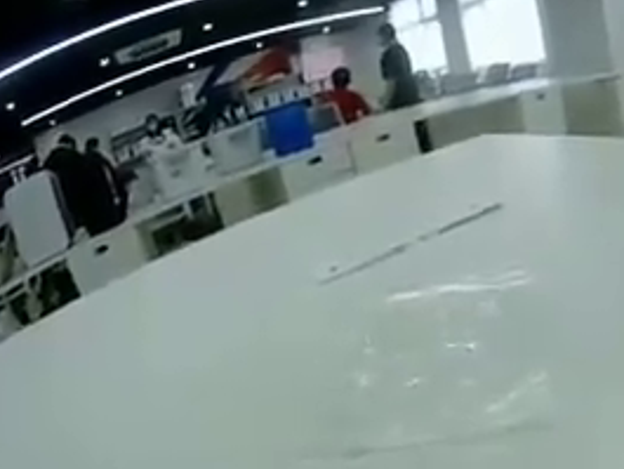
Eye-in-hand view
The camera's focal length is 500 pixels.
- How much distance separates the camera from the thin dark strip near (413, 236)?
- ~68 cm
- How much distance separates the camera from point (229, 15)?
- ~549 cm
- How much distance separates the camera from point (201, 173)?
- ~227 cm
